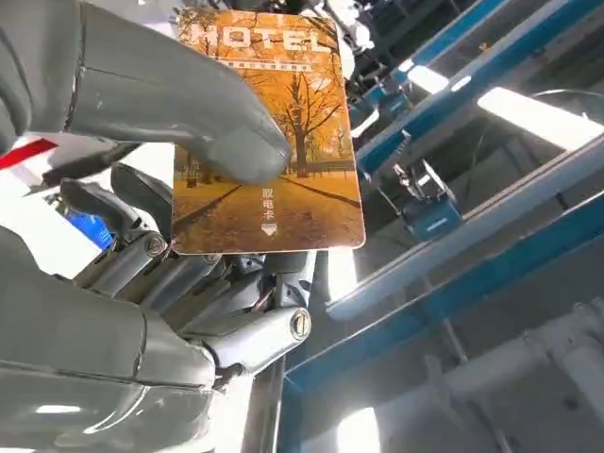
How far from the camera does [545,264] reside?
85.99 inches

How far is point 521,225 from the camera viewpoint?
2.388m

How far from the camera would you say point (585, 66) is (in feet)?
10.038

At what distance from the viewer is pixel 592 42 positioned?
10.146 feet

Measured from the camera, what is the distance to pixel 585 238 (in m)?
2.106

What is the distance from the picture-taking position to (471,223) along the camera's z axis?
244.8 cm

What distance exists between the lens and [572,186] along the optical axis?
2285 millimetres

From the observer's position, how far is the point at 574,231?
2099mm

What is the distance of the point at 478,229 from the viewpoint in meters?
2.458
